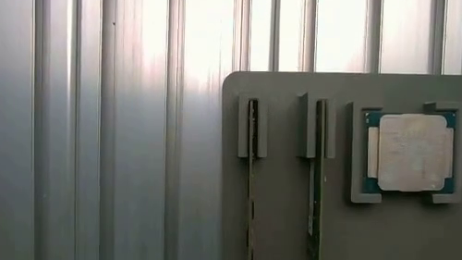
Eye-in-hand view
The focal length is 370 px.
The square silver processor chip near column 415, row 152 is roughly 4.2 centimeters across.
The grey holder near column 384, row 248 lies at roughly 21.8 centimeters from the camera.
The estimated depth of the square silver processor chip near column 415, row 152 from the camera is 20.3 centimeters.
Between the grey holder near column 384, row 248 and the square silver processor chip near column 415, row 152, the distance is 6.0 centimeters.
